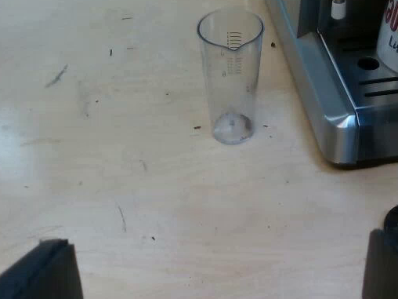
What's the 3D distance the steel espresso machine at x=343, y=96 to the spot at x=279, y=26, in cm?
15.7 centimeters
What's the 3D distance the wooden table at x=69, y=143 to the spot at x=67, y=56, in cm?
14.3 centimeters
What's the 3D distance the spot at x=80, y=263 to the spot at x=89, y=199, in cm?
6.2 centimeters
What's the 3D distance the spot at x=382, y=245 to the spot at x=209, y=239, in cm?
27.5 centimeters
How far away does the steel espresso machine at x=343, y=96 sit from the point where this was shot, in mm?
395 millimeters
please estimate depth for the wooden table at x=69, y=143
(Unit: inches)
18.1 inches
